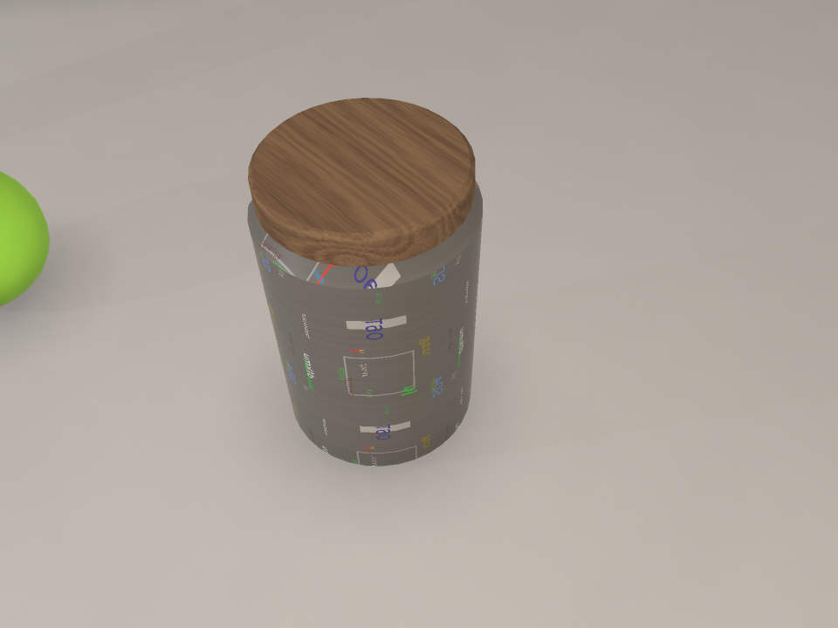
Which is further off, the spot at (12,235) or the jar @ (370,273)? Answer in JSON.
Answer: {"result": "spot at (12,235)"}
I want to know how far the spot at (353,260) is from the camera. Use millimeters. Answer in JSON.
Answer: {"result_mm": 245}
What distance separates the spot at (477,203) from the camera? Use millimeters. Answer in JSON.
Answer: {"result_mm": 274}
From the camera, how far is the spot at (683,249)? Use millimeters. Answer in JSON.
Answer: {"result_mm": 432}
